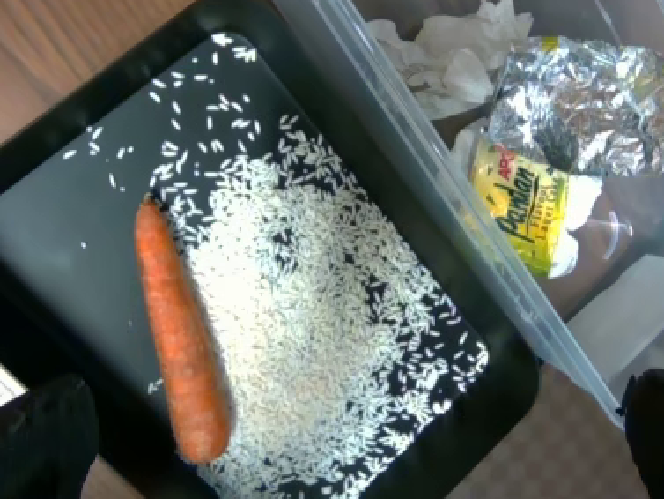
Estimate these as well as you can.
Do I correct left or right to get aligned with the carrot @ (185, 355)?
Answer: Left.
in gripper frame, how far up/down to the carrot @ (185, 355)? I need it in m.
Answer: 0.114 meters down.
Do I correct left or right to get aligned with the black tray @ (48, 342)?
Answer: Left.
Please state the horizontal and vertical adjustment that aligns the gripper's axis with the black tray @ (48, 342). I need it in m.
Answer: 0.149 meters to the left; 0.111 meters down.
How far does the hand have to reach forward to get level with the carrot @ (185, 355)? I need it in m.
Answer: Around 0.141 meters.
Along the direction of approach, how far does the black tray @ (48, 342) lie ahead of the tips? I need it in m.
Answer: Around 0.145 meters.
